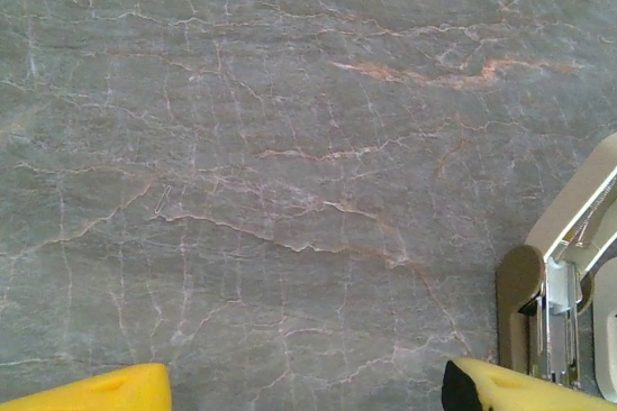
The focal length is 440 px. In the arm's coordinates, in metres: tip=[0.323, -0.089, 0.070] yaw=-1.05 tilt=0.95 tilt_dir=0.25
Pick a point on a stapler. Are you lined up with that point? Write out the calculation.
Stapler: at (544, 279)
Where the gripper would land if lowered vertically: (245, 402)
Gap right in the image ≈ 0.114 m
Gap up in the image ≈ 0.045 m
Image right, in the arm's axes = (cos(yaw), sin(yaw)) = (cos(-1.05), sin(-1.05)) = (0.498, -0.867)
Image up, in the arm's axes = (-sin(yaw), cos(yaw)) = (0.867, 0.498)
Move = gap right · image right + gap up · image up = 0.114 · (0.498, -0.867) + 0.045 · (0.867, 0.498) = (0.096, -0.076) m
Target = tip + move = (0.323, -0.089) + (0.096, -0.076) = (0.419, -0.165) m
Length of the move = √(0.096² + (-0.076)²) = 0.122 m
Lined up (within 0.02 m)? 0.122 ≥ 0.02, so no
